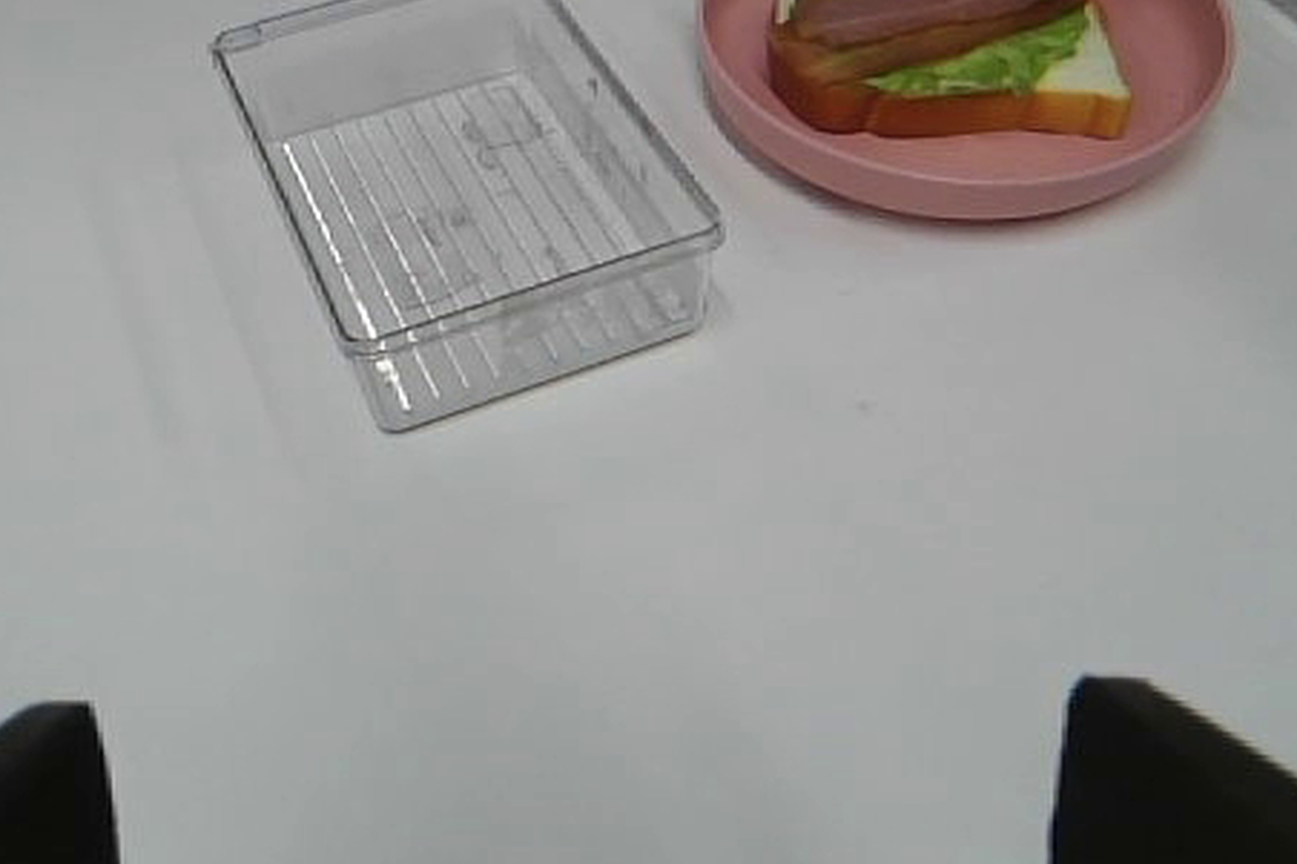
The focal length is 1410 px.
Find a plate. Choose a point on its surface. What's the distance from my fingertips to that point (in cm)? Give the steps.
Where the fingertips would meet: pixel (574, 788), depth ~ 12.1 cm
Plate: pixel (1169, 18), depth ~ 58.3 cm
Forward = object depth - fingertip depth = 58.3 - 12.1 = 46.2 cm
Right of the fingertips ~ 24.3 cm
Down from the fingertips ~ -19.4 cm
Straight-line distance = sqrt(forward**2 + right**2 + down**2) = sqrt(46.2**2 + 24.3**2 + (-19.4)**2) = 55.7 cm
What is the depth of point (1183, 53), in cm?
56.9
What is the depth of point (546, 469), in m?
0.46
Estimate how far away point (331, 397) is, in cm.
48.9
